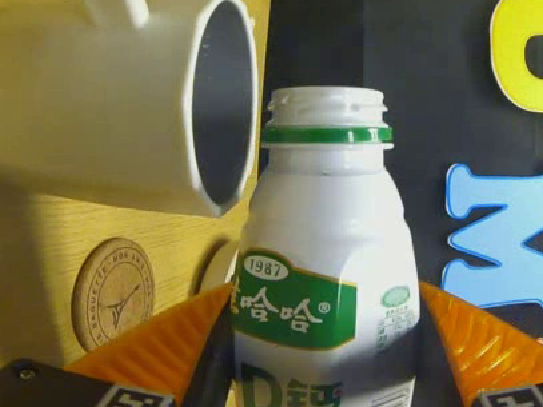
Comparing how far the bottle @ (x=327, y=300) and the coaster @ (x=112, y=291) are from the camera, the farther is the coaster.
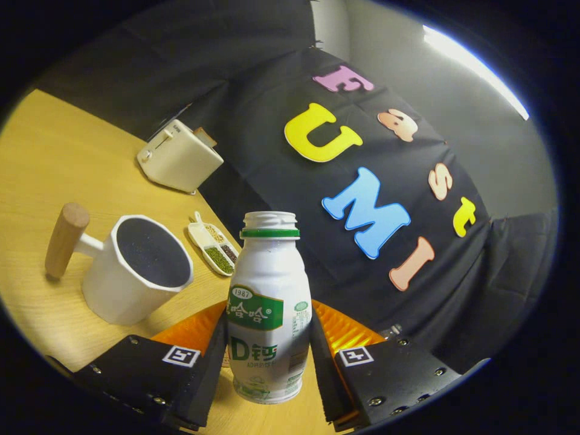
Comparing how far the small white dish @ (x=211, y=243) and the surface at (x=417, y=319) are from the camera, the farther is the surface at (x=417, y=319).
